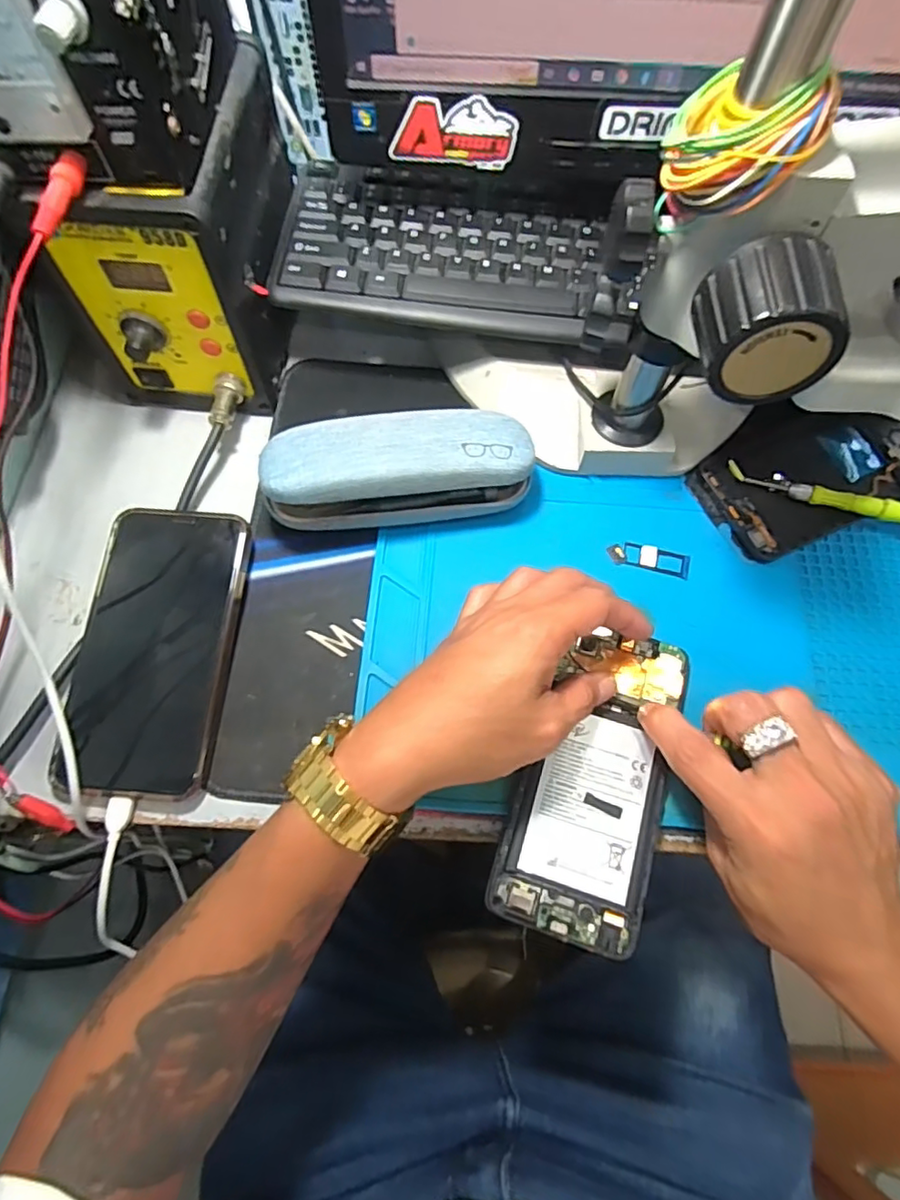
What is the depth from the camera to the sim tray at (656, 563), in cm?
35.5
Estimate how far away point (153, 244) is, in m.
0.307
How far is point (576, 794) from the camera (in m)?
0.299
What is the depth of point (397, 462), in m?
0.321
